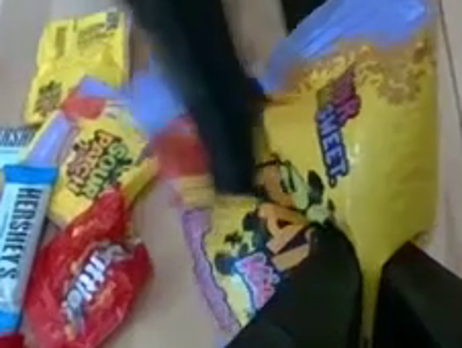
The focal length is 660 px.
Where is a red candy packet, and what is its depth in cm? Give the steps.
Location: (88, 279)
Endpoints: (28, 332), (135, 240)
Span in the image = sqrt((135 - 28)^2 + (332 - 240)^2) = 141 px
Real span: about 7.1 cm
Distance from the camera = focal length * real span / span in the image = 660 * 7.1 / 141 = 33.2 cm
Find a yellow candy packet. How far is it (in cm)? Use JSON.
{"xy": [84, 41], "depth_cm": 42.3}
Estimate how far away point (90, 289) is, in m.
0.332
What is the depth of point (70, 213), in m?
0.365
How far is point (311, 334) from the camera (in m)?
0.069
